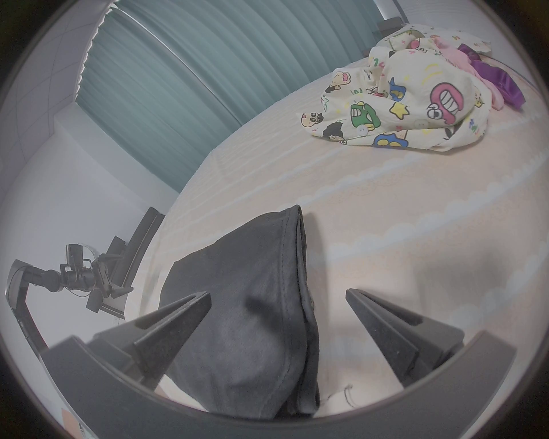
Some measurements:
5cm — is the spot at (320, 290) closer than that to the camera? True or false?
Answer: False.
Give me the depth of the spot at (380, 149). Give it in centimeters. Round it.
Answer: 15cm.
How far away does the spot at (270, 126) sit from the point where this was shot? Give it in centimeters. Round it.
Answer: 51cm.
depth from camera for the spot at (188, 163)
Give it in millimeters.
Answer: 1759mm.
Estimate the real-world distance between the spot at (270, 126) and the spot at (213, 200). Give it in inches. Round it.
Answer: 14in.
